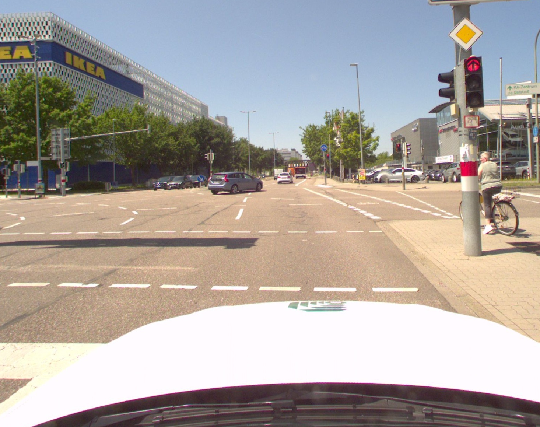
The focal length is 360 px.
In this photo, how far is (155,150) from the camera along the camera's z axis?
2215 inches

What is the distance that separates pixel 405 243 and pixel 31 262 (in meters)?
6.62

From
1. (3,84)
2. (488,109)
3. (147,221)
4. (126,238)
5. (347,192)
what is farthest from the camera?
(3,84)

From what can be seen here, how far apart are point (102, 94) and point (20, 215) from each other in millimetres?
67969

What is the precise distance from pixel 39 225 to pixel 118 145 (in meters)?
47.6

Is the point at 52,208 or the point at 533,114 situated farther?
the point at 533,114

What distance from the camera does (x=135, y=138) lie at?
5450 centimetres

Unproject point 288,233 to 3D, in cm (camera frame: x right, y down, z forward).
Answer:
(49, 44, 836)

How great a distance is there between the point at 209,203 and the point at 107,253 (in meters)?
9.95

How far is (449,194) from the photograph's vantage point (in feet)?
55.2

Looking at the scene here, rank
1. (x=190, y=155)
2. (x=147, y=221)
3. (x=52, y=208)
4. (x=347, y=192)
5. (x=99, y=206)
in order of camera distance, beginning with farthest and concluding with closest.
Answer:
(x=190, y=155), (x=347, y=192), (x=52, y=208), (x=99, y=206), (x=147, y=221)

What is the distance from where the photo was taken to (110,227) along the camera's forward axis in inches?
418

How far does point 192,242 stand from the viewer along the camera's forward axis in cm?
765

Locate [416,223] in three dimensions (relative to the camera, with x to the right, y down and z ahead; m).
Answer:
(3.82, 0.27, 8.93)

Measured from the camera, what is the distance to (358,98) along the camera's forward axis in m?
28.5

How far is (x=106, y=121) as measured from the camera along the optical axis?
54.5 metres

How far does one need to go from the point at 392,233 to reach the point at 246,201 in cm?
1035

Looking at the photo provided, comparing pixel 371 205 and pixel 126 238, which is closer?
pixel 126 238

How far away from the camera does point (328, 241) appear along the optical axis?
725cm

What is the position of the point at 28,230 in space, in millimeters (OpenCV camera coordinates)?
(-6443, 381, 10726)

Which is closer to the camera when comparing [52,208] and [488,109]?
[52,208]

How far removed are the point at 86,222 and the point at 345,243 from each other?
859cm

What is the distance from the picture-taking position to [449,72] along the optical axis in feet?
19.2
